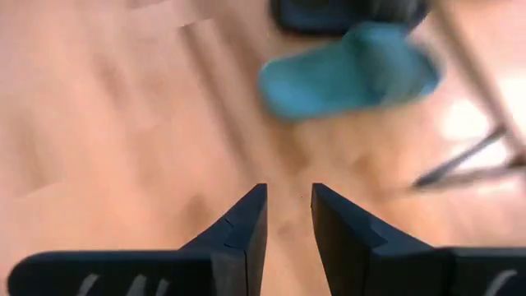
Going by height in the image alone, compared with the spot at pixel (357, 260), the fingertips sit higher.
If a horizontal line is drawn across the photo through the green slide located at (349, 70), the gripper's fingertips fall below it.
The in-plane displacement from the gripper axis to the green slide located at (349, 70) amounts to 3.7 in right and 1.2 in up.
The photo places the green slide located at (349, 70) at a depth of 13.7 in.
